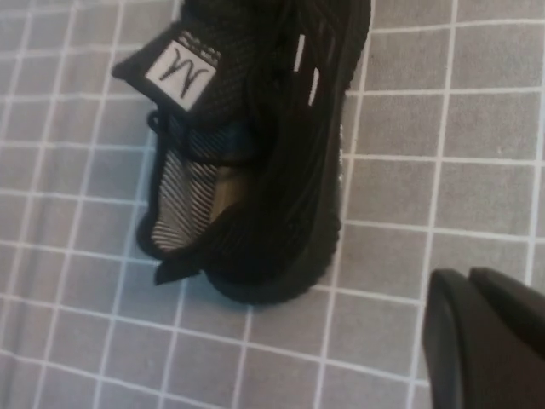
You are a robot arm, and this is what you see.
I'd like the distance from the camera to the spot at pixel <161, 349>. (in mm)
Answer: around 320 millimeters
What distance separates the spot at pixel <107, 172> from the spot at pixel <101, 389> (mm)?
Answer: around 146 millimeters
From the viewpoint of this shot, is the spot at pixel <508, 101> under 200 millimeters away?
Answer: no
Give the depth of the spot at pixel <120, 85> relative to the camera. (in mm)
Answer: around 376 millimeters
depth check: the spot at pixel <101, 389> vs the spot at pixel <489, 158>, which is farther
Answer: the spot at pixel <101, 389>
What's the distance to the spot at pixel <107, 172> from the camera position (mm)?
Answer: around 364 millimeters
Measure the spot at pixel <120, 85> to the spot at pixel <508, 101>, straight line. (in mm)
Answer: around 258 millimeters
